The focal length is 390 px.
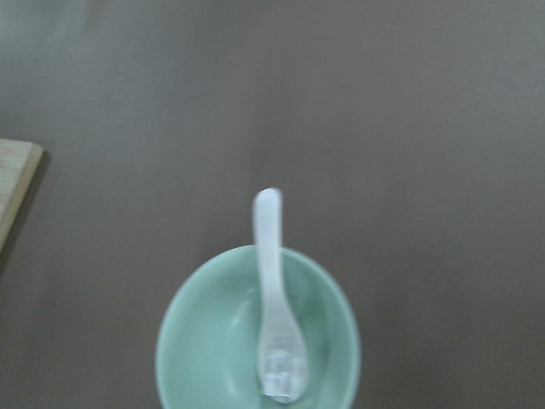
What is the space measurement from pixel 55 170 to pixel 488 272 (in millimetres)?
433

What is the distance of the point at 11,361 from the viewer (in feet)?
1.233

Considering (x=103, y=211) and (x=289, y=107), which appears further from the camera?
(x=103, y=211)

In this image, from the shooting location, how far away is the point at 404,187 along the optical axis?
302 millimetres

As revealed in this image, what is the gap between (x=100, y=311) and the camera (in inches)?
14.16

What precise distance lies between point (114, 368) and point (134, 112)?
0.257 meters

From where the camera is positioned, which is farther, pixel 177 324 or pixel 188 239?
pixel 188 239

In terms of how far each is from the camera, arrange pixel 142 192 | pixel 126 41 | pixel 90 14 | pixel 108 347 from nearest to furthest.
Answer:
pixel 108 347 < pixel 142 192 < pixel 126 41 < pixel 90 14

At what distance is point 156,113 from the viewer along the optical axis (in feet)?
1.359

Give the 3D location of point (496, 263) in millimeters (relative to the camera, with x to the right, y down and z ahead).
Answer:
(150, 41, 265)

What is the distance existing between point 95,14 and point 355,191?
0.422m

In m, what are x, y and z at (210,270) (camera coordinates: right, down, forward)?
(-0.045, 0.048, 0.281)

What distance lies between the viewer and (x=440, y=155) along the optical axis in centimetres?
30.0

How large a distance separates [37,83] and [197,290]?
39.6 cm

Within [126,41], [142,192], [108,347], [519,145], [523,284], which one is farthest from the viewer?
[126,41]

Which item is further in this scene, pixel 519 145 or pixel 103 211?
pixel 103 211

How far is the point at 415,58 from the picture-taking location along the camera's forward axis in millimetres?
333

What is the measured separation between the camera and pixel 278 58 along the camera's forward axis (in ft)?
1.253

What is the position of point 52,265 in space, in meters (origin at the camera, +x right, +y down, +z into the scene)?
(-0.223, 0.063, 0.397)

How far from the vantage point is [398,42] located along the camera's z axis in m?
0.343

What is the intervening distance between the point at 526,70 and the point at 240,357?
30.6 cm

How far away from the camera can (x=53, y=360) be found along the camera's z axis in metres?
0.360

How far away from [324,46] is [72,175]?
11.64 inches
